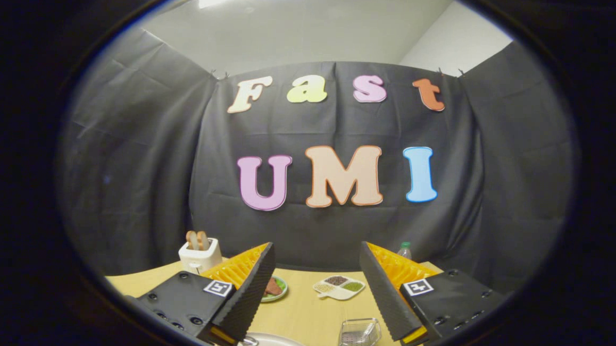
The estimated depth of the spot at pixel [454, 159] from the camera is 64 centimetres.
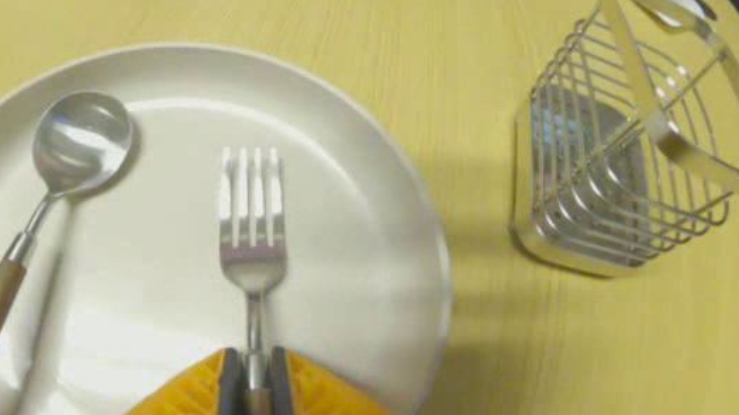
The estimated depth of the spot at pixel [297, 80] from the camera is 19 centimetres.
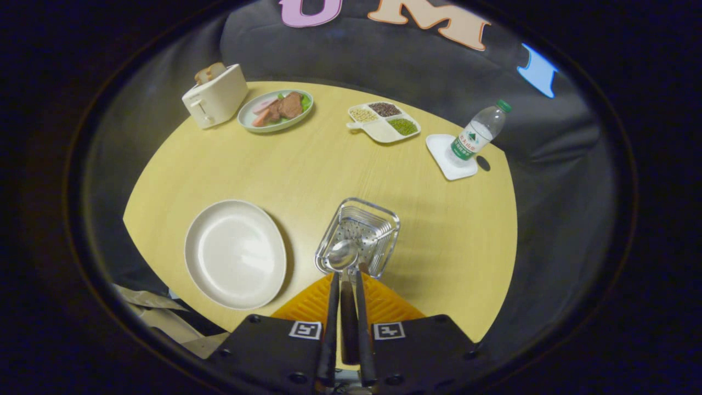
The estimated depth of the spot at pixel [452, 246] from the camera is 30 centimetres.
